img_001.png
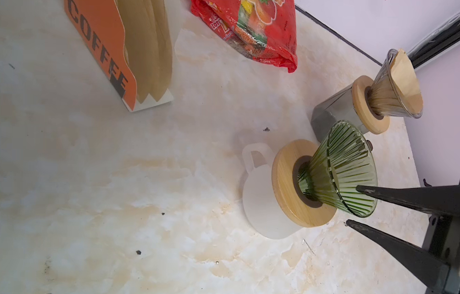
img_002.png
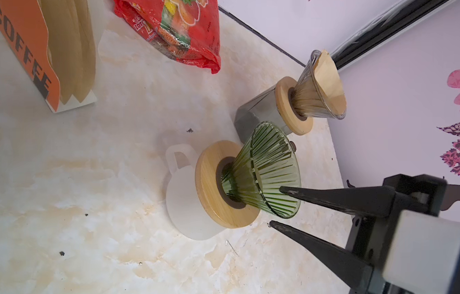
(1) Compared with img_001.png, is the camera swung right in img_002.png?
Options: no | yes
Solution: yes
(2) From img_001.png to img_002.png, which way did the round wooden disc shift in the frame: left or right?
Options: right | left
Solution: left
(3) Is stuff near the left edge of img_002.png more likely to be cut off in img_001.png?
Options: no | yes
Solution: no
